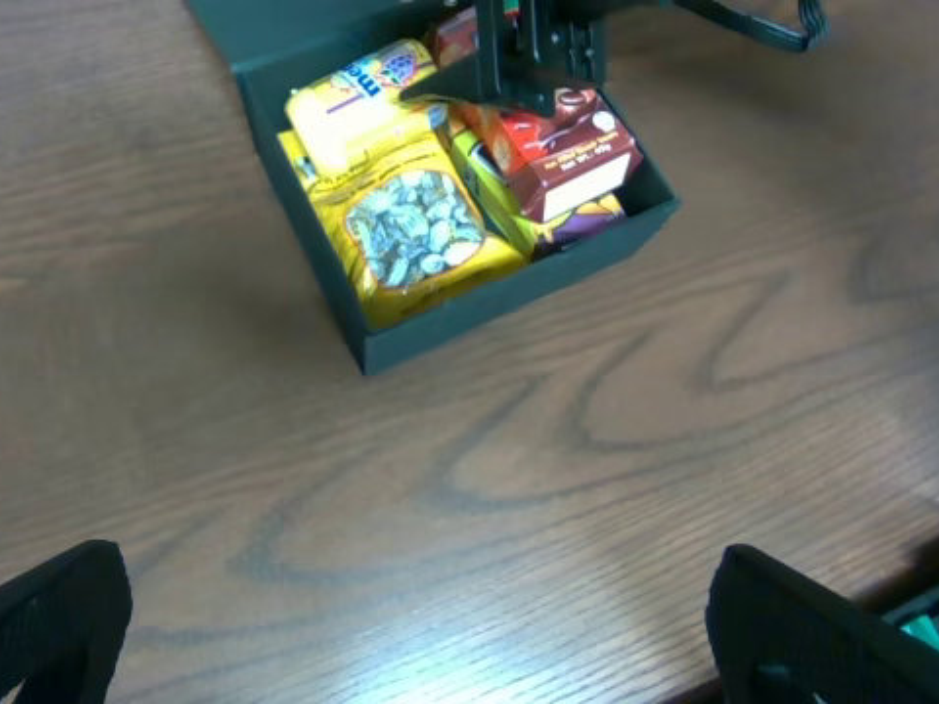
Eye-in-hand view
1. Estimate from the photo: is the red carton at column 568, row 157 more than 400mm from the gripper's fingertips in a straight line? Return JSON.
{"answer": false}
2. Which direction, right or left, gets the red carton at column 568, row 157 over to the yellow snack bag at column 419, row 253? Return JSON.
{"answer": "left"}
